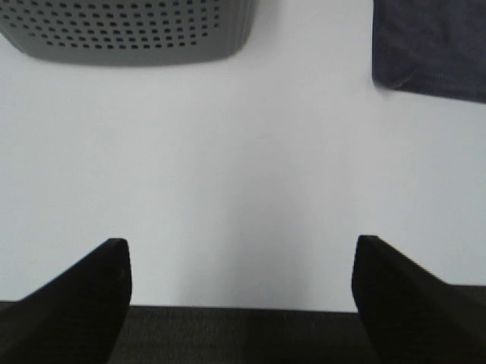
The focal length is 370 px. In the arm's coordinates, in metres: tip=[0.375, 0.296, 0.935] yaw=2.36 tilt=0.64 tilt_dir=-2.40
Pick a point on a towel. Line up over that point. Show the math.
Towel: at (428, 46)
Spot straight below the gripper: (226, 269)
Offset right in the image ~ 0.207 m
Offset up in the image ~ 0.226 m
Image right, in the arm's axes = (cos(yaw), sin(yaw)) = (cos(2.36), sin(2.36)) = (-0.710, 0.704)
Image up, in the arm's axes = (-sin(yaw), cos(yaw)) = (-0.704, -0.710)
Move = offset right * image right + offset up * image up = 0.207 * (-0.710, 0.704) + 0.226 * (-0.704, -0.710) = (-0.306, -0.015) m
Goal = tip + move = (0.375, 0.296) + (-0.306, -0.015) = (0.069, 0.281) m
Length of the move = sqrt((-0.306)**2 + (-0.015)**2) = 0.306 m
Lined up before moving (within 0.02 m)? 0.306 >= 0.02, so no
